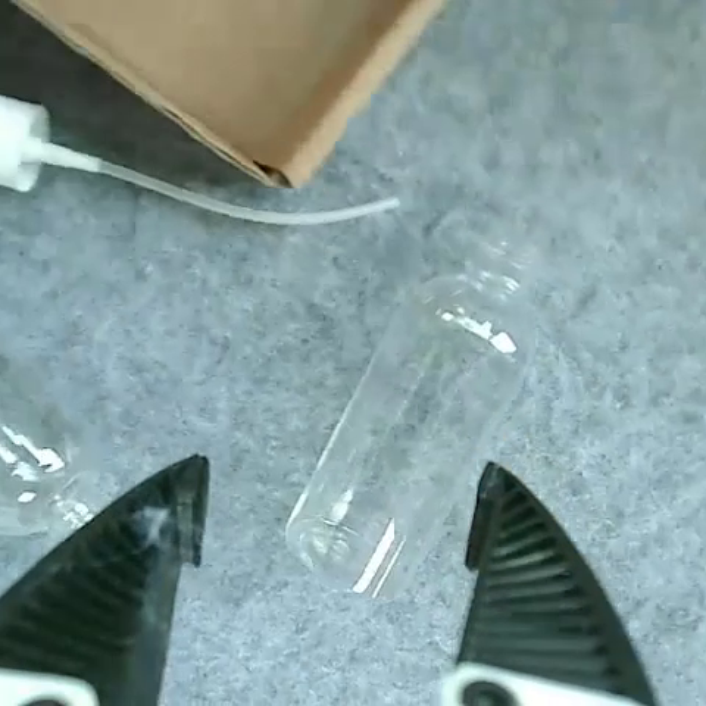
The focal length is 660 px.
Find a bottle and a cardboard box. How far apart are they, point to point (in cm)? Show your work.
Bottle: at (450, 361), depth ≈ 21.4 cm
Cardboard box: at (264, 80), depth ≈ 18.7 cm
Gap across the image ≈ 9.9 cm
Depth gap = 21.4 - 18.7 = 2.7 cm
Total distance = √(gap across the image² + depth gap²) = √(9.9² + 2.7²) = 10.3 cm
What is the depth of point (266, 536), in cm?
22.5
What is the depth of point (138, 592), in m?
0.10
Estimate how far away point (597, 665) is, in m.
0.08
